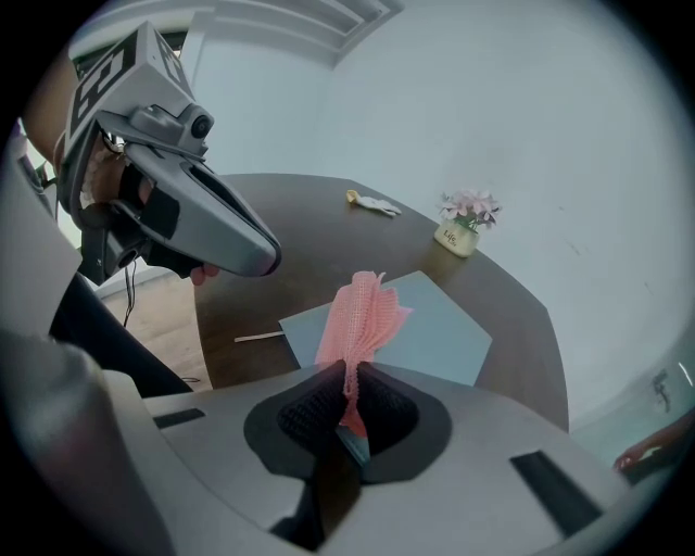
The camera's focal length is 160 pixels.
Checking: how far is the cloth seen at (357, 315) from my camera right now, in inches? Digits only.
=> 4.8
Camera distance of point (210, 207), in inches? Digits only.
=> 2.4
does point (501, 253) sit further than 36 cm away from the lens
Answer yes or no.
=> yes
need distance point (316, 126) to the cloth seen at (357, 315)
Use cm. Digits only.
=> 135.5
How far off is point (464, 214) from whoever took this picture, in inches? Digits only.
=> 13.3
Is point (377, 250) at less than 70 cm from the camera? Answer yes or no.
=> yes
